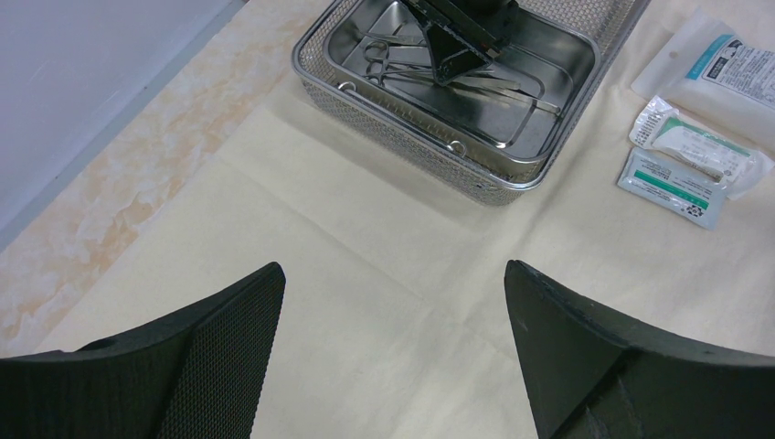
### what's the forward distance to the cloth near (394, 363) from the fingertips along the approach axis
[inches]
1.7 inches

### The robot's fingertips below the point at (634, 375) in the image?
no

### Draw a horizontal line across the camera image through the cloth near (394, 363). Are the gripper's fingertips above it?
yes

